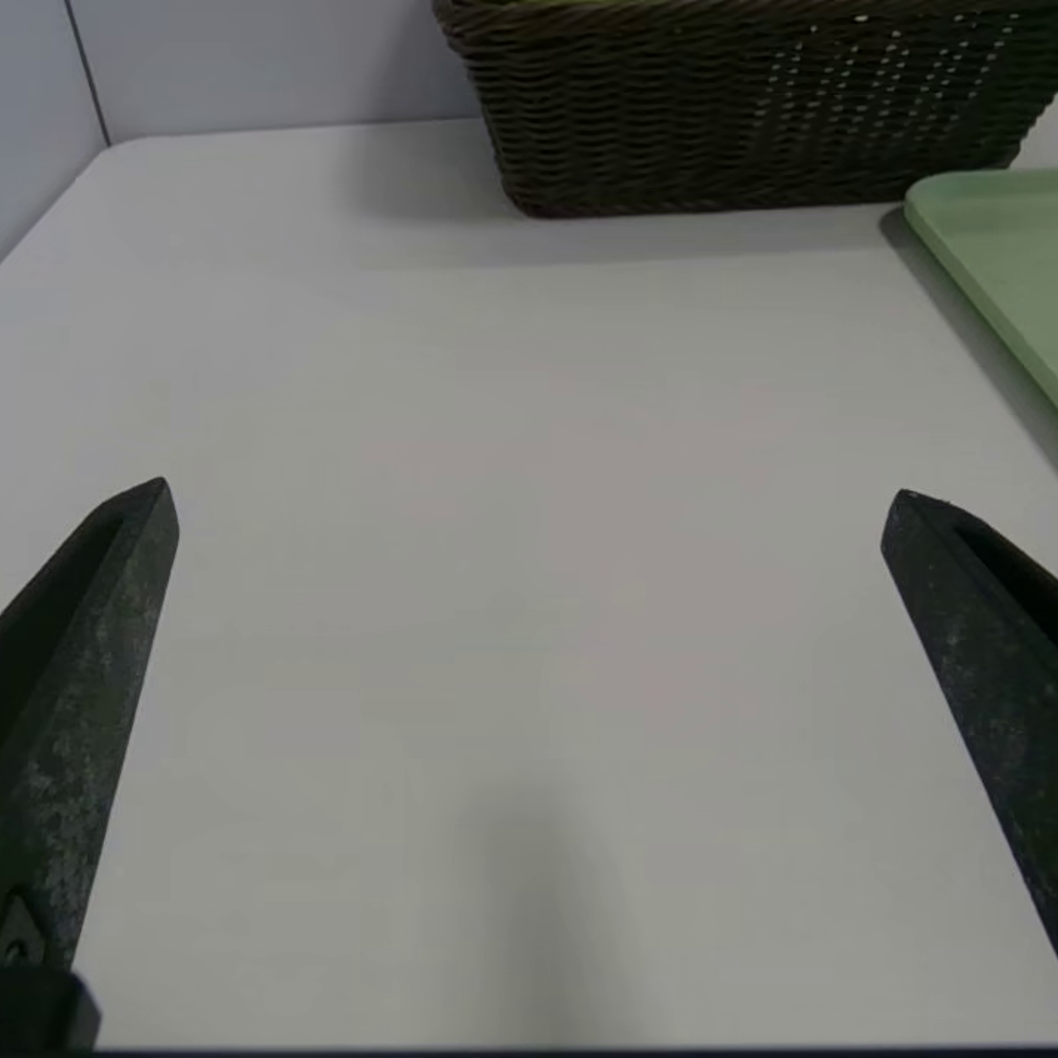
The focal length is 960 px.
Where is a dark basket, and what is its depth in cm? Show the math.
Pixel: (669, 105)
Edges: (483, 108), (1045, 108)
Size in pixels = 1045 - 483 = 562 px
Actual size ≈ 24.4 cm
Distance from the camera = focal length · actual size / size in pixels = 960 · 24.4 / 562 = 41.7 cm
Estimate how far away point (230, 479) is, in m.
0.313
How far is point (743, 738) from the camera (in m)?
0.222
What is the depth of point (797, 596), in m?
0.256
